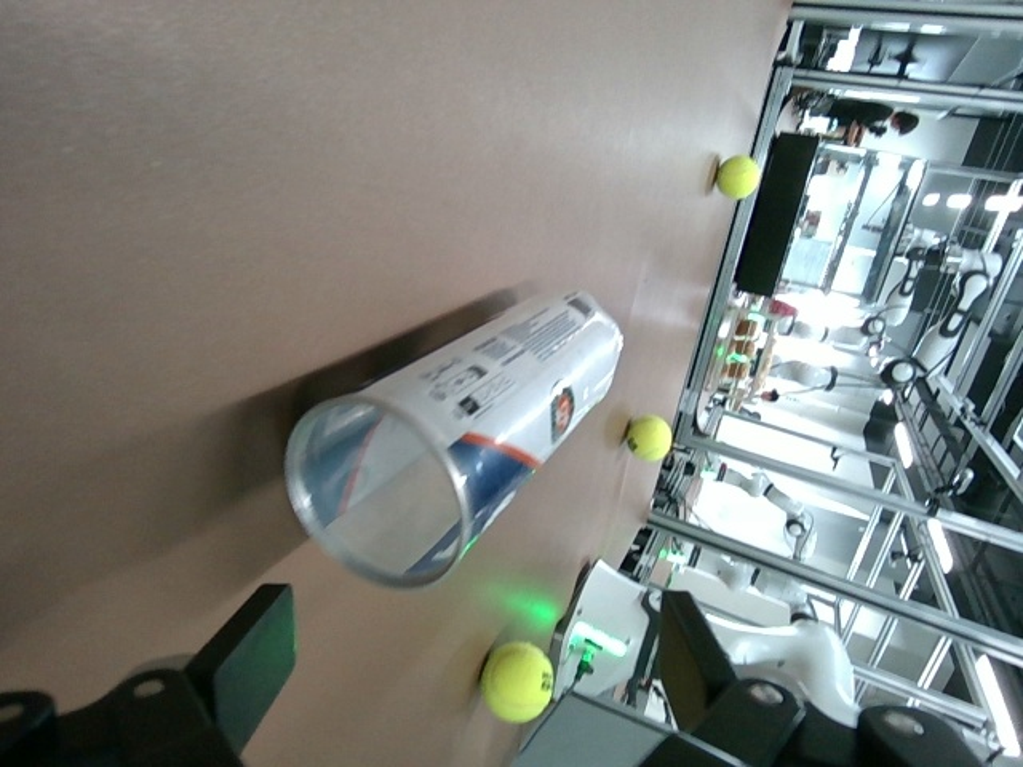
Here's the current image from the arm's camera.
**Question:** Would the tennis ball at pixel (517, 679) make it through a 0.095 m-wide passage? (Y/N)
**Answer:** Y

